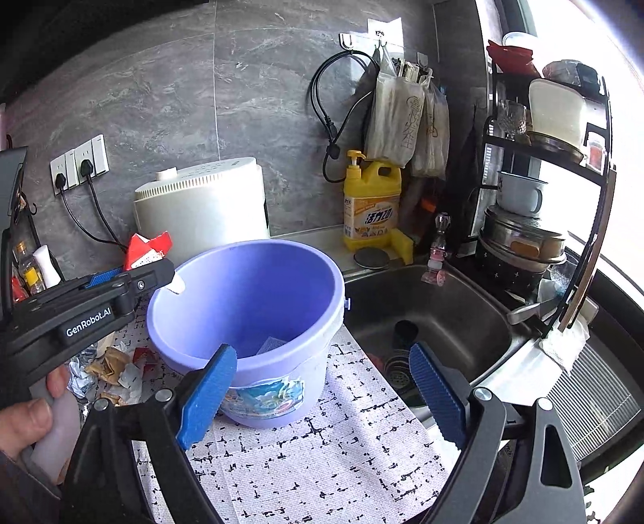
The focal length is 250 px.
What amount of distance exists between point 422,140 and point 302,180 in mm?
305

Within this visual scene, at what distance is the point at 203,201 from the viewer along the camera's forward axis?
0.27 metres

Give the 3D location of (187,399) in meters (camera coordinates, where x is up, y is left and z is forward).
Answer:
(-0.044, 0.048, 0.072)

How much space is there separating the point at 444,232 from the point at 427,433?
1.406ft

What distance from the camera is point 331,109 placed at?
462 millimetres

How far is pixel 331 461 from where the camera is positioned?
22.0cm

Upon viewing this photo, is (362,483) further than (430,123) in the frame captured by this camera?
No

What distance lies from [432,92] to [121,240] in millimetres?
816

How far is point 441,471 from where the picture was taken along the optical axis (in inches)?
7.41

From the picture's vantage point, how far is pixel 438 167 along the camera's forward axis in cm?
52.3

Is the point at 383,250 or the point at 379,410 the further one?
the point at 383,250

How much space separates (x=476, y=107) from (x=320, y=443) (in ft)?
2.44

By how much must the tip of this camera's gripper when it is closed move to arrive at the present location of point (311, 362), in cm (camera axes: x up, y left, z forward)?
(-3.7, 1.0, 7.3)

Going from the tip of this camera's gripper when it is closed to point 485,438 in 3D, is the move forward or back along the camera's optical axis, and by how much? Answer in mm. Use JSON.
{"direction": "back", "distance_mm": 79}

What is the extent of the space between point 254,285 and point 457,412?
29.0cm

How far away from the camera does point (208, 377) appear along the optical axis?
0.281ft

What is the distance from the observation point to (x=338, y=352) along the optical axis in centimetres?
36.1

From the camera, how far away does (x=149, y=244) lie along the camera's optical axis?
0.528 ft

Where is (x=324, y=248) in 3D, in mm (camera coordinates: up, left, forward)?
(68, -6, 616)

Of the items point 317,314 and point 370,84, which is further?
point 370,84

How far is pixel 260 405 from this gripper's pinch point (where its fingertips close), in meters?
0.12

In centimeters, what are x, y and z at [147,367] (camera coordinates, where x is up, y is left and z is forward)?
(-15.1, 28.9, 31.4)

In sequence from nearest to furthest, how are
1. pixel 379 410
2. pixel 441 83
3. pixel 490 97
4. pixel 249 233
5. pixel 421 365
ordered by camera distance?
pixel 421 365, pixel 379 410, pixel 249 233, pixel 490 97, pixel 441 83

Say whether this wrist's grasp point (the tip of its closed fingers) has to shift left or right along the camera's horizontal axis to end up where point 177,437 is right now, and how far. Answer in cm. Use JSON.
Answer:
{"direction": "left", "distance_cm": 4.7}

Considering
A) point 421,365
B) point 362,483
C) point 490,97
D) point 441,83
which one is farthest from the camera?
point 441,83

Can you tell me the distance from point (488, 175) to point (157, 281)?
2.215ft

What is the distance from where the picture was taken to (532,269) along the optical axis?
373 mm
